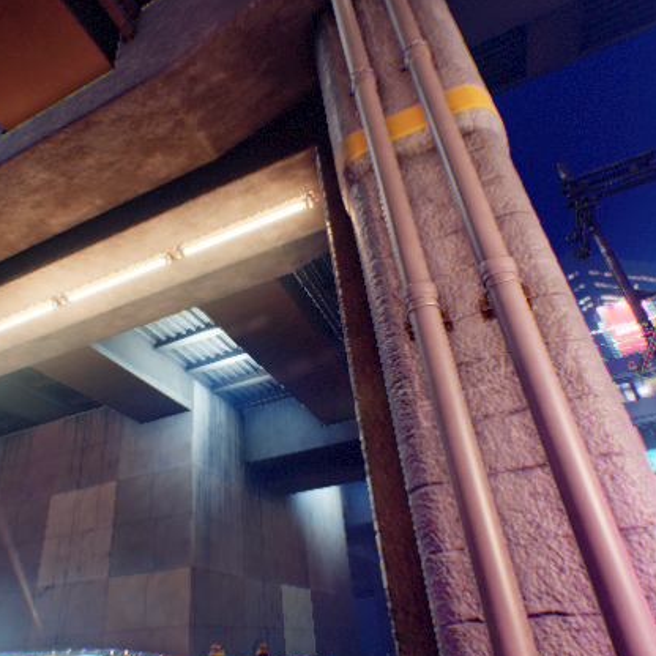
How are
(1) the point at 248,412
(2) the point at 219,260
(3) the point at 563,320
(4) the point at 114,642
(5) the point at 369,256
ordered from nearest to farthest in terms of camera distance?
(3) the point at 563,320, (5) the point at 369,256, (2) the point at 219,260, (4) the point at 114,642, (1) the point at 248,412

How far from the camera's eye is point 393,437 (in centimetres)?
449

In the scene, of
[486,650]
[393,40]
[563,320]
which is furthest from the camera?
[393,40]

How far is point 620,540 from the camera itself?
8.93 ft

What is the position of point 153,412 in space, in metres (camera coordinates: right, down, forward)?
(-5.93, 2.85, 16.19)

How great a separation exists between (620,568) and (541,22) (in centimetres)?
2943

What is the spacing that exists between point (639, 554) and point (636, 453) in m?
0.59

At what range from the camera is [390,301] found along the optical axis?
4.23 m

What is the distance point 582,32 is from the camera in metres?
27.4

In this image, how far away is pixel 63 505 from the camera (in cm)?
1631

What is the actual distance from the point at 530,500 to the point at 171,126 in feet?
20.6

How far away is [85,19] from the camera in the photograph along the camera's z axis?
651cm

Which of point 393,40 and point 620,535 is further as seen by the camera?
point 393,40

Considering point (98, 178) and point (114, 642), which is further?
point (114, 642)

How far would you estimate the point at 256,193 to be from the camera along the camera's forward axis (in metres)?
7.25

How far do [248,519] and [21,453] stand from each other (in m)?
9.39

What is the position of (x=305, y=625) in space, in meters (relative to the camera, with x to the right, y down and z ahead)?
(-1.03, 11.91, 19.74)

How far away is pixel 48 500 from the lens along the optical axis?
655 inches

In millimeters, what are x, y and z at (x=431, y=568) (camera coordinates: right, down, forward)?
(623, 1522, 3236)

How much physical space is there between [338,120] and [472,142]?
57.1 inches

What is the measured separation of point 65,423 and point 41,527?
3.86 metres

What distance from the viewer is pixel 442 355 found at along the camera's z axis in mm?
3457

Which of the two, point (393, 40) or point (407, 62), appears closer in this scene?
point (407, 62)
